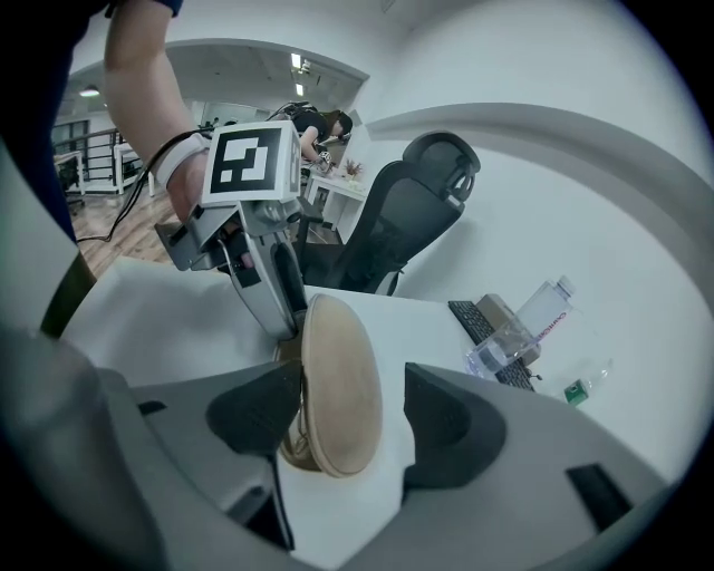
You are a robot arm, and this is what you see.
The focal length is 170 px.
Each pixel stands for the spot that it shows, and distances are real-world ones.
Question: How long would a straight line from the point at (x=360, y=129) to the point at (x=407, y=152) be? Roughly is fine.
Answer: Best guess: 194 cm.

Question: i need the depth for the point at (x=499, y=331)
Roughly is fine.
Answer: It's about 23 cm away.

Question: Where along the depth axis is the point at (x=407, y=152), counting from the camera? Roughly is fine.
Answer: Its depth is about 40 cm.

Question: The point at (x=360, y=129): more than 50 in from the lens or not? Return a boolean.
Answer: True

